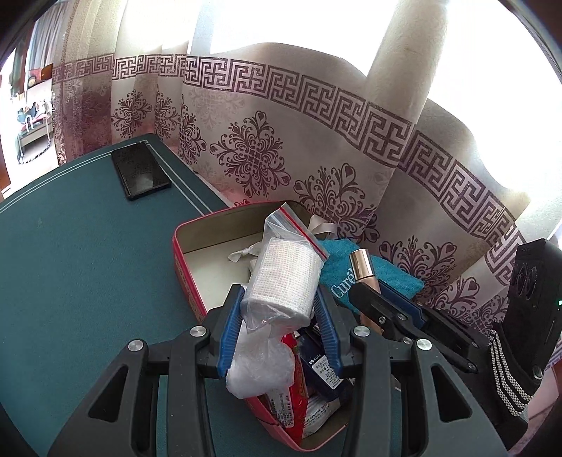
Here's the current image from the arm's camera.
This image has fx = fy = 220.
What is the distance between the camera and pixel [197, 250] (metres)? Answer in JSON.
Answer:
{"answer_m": 0.250}
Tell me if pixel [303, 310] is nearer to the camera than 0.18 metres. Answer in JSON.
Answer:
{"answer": true}
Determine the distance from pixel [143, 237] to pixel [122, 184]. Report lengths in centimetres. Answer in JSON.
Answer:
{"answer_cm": 11.8}
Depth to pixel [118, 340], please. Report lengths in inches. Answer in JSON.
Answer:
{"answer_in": 5.9}
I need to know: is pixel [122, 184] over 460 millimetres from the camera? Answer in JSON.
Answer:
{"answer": false}
